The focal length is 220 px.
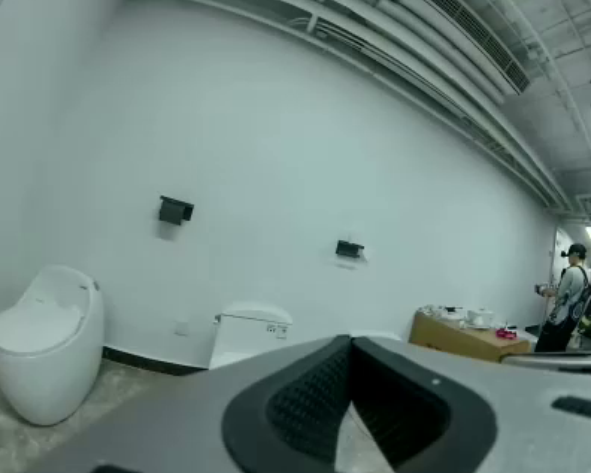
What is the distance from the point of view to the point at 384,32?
1177 mm

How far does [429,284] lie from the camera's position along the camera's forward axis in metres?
1.778

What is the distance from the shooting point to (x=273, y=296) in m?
1.492

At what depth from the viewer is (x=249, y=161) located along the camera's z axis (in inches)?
56.06

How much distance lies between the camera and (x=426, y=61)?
1273mm

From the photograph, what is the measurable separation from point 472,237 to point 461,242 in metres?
0.204

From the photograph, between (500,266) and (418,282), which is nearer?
(418,282)

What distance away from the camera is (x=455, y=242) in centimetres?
185.0

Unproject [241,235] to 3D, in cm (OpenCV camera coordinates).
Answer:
(-34.2, -0.9, 143.7)

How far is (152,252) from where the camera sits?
52.14 inches

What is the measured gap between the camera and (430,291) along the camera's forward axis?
70.27 inches

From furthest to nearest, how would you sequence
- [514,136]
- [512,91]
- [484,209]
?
[484,209], [514,136], [512,91]

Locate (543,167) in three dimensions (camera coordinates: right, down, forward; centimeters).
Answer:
(295.4, -84.8, 161.1)

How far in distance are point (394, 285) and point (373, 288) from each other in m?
0.207

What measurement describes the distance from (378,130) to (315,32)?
37.03 inches

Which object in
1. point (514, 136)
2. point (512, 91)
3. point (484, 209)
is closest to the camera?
point (512, 91)

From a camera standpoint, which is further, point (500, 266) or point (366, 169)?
point (500, 266)

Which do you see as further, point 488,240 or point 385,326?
point 488,240

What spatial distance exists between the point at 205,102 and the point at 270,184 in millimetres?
702

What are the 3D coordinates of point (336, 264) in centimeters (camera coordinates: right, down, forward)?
(28.7, 20.5, 157.8)

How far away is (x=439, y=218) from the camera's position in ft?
5.863

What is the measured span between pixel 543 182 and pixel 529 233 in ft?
2.789

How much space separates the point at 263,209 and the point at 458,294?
2068 mm
